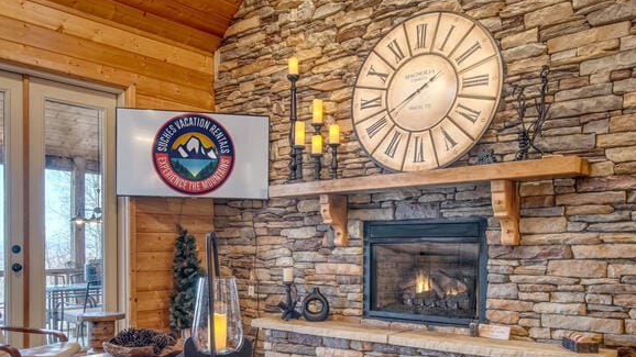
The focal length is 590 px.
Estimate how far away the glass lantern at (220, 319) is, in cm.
240.8
